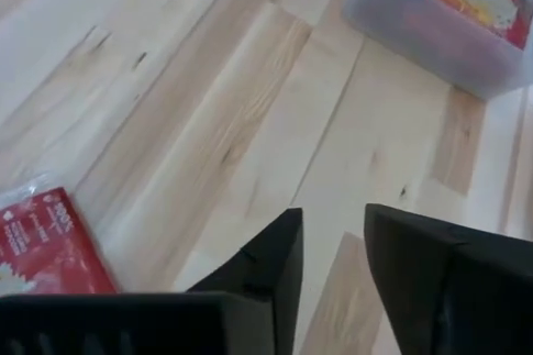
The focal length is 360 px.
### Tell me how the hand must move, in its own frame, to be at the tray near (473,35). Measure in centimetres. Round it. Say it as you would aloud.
right thirteen centimetres, then up five centimetres, then forward twenty centimetres

